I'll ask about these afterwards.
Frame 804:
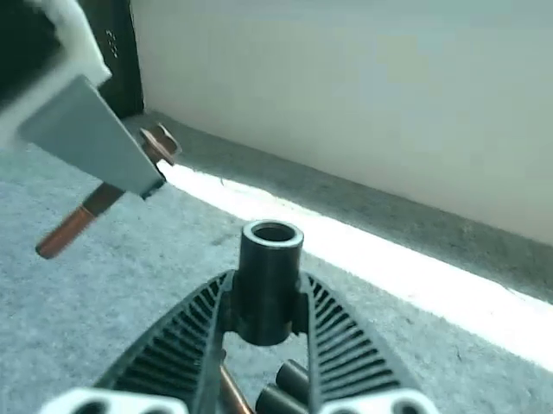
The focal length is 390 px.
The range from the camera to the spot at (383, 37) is 17.8in.
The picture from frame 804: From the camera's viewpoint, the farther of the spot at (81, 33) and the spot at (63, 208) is the spot at (63, 208).
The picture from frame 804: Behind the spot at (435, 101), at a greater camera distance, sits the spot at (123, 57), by 11.1in.
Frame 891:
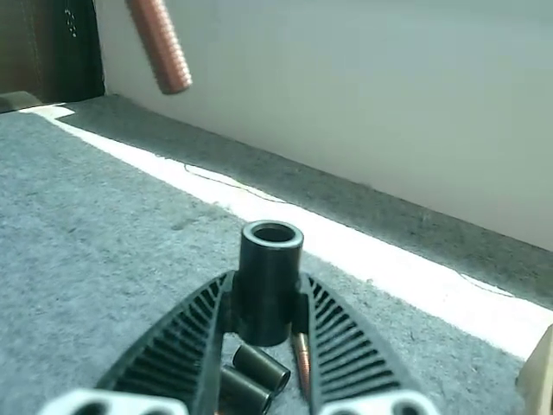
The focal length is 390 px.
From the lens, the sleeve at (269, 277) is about 4.5in away.
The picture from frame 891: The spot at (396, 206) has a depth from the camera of 18.6in.
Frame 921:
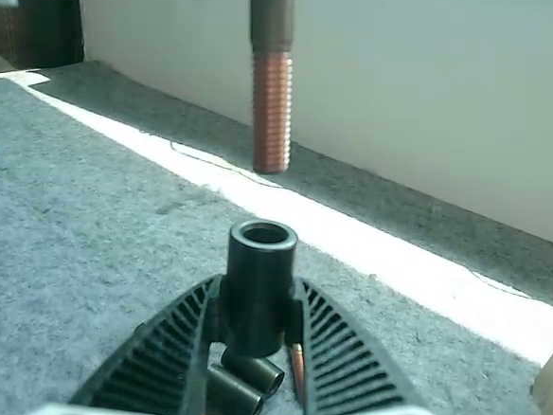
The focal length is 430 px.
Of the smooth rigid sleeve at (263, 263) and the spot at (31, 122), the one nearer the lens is the smooth rigid sleeve at (263, 263).
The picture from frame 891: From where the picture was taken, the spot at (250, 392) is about 8.9in away.
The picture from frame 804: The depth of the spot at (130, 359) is 3.3in.
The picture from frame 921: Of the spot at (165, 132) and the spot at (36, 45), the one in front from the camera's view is the spot at (165, 132).
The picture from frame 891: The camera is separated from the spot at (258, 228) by 4.8in.
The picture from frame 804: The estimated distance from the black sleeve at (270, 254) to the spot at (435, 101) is 15.7in.
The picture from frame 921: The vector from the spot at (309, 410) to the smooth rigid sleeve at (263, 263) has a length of 1.6in.
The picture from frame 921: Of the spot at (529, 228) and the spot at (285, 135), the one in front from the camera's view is the spot at (285, 135).
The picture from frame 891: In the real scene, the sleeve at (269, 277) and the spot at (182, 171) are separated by 15.9in, point to point.
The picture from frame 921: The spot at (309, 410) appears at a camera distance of 3.1in.
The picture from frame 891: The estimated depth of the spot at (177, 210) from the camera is 16.2in.
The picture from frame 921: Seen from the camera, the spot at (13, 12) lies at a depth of 25.3in.
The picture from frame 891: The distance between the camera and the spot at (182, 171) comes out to 19.4in.
